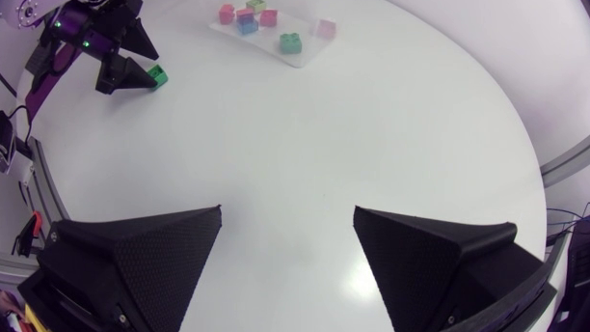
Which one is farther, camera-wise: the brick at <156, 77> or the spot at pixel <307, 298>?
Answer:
the brick at <156, 77>
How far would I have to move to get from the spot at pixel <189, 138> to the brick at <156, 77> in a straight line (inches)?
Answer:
roughly 4.9 in
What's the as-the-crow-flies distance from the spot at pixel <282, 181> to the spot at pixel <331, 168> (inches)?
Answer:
roughly 2.5 in
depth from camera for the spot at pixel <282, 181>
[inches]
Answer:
roughly 10.3 in
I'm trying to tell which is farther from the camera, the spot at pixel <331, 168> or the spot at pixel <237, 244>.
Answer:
the spot at pixel <331, 168>
